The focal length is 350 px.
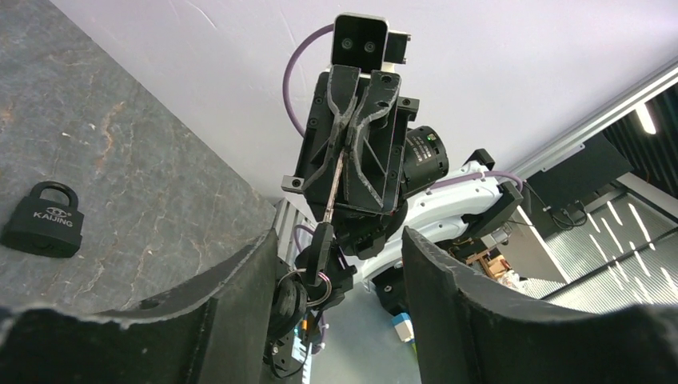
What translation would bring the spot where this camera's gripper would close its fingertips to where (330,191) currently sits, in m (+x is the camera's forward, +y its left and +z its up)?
(0.048, 0.006, 0.019)

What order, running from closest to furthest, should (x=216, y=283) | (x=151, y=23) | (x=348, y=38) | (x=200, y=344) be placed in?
(x=200, y=344)
(x=216, y=283)
(x=348, y=38)
(x=151, y=23)

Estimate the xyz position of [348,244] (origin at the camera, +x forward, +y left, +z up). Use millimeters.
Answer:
(367, -4, -54)

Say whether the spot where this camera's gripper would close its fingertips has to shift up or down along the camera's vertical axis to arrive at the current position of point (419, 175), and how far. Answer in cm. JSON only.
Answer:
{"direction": "up", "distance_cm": 3.5}

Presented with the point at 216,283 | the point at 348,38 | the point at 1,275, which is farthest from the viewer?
the point at 1,275

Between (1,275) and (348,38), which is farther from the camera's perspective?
(1,275)

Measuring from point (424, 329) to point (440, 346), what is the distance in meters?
0.016

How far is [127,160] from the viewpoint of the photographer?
49.5 cm

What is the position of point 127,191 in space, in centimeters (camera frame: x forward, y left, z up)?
(46.2, 29.2, 0.3)

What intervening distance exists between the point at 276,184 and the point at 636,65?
78.5 centimetres

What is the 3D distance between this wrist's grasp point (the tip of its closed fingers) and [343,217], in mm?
201

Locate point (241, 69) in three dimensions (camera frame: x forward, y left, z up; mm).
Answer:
(672, 201, 242)

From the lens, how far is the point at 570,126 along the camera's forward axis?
0.749 meters

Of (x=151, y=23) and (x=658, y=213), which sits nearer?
(x=151, y=23)

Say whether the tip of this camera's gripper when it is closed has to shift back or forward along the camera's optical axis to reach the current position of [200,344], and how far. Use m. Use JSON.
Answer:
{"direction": "back", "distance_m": 0.083}

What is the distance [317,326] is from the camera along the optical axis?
23.60 inches

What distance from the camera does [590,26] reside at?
0.648 meters

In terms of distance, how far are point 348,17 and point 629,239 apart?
4715 mm

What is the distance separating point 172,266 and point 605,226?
15.450ft

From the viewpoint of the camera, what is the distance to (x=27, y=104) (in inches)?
16.55

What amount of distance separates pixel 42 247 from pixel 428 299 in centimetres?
38.6

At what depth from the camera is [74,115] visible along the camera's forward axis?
0.467 meters

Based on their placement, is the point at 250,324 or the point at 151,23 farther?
the point at 151,23

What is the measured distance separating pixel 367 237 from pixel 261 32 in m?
0.480

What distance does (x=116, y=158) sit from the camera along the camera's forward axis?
481mm

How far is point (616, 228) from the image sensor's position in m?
3.845

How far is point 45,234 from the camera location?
12.62 inches
